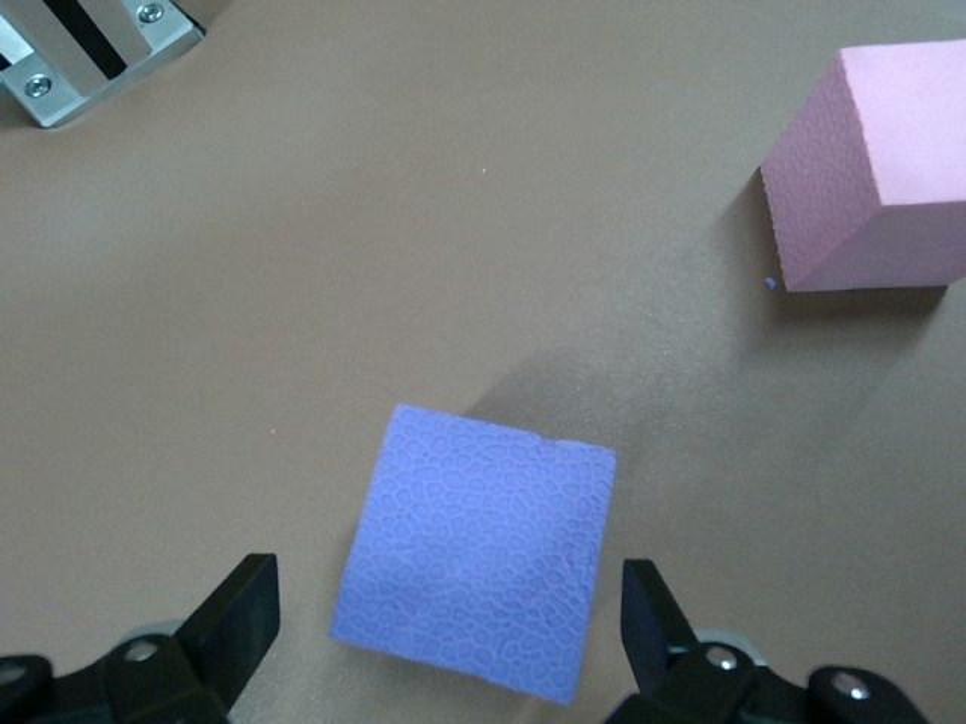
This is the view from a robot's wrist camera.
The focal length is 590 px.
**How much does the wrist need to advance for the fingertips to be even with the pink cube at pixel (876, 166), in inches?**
Around 0.7 in.

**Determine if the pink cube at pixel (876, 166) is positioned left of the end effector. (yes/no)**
No.

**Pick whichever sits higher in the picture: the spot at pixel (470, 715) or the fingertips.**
The fingertips.

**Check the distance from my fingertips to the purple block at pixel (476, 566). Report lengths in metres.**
Around 0.030 m.

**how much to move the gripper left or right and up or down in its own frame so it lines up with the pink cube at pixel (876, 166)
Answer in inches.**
Right by 4.9 in, up by 4.8 in.

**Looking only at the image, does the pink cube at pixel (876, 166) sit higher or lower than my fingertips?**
Higher.

